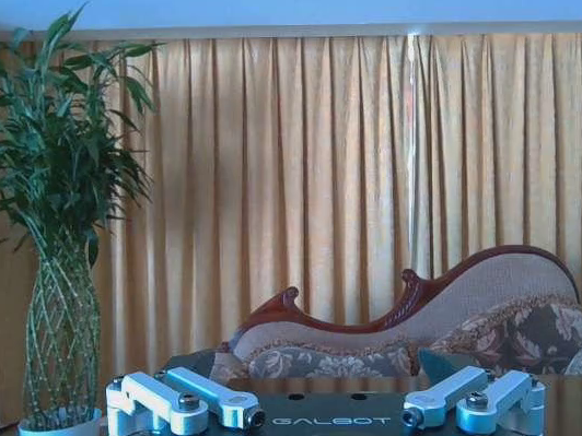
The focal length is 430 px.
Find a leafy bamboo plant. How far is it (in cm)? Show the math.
Location: (61, 174)
Endpoints: (48, 29), (78, 423)
Apparent size = √((78 − 48)² + (423 − 29)²) = 395 px
Real size ≈ 170.0 cm
Distance from the camera = focal length × real size ÷ apparent size = 430 × 170.0 ÷ 395 = 185.1 cm
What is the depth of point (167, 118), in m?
2.58
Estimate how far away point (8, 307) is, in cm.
257.0
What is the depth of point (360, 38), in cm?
256.6
